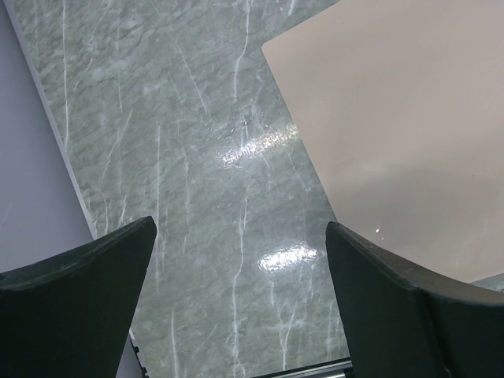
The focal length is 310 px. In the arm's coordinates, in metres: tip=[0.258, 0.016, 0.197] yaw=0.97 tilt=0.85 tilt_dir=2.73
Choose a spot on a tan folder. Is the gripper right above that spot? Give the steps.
Tan folder: at (390, 84)
Going straight down, the gripper lands at: (282, 198)
Offset right in the picture: about 0.105 m
Offset up in the picture: about 0.116 m
Picture right, in the arm's axes = (cos(yaw), sin(yaw)) = (cos(0.97), sin(0.97)) = (0.565, 0.825)
Picture up, in the arm's axes = (-sin(yaw), cos(yaw)) = (-0.825, 0.565)
Move = offset right * picture right + offset up * picture up = 0.105 * (0.565, 0.825) + 0.116 * (-0.825, 0.565) = (-0.036, 0.152) m
New position = tip + move = (0.258, 0.016) + (-0.036, 0.152) = (0.222, 0.168) m
Distance to move = sqrt((-0.036)^2 + 0.152^2) = 0.156 m
Lined up (within 0.02 m)? 0.156 >= 0.02, so no
